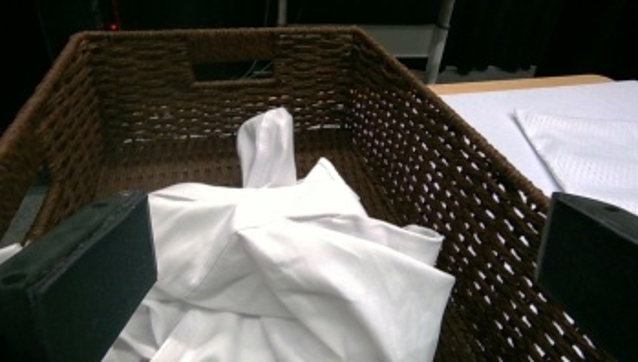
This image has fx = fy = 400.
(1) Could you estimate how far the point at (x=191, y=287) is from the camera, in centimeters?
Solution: 18.4 centimeters.
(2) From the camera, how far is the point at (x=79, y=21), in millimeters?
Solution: 1184 millimeters.
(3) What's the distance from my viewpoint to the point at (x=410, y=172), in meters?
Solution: 0.319 meters.
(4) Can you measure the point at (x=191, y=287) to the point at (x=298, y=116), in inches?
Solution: 11.1 inches.
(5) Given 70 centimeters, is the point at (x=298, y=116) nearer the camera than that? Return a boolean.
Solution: True
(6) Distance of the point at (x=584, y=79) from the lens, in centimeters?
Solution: 70.2 centimeters.
